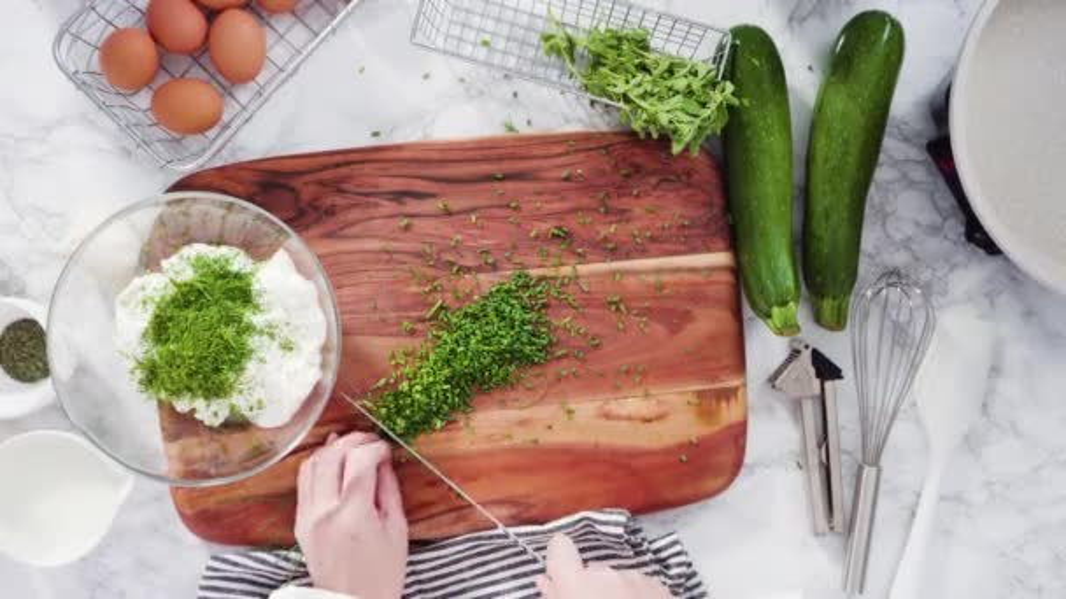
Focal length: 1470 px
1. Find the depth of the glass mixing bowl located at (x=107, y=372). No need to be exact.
43 in
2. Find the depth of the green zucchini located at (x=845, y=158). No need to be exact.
45 in
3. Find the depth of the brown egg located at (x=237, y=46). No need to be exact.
44 in
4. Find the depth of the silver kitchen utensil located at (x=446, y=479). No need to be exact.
45 in
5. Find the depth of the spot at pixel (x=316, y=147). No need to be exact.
46 in
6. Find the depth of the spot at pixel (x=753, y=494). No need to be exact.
47 in
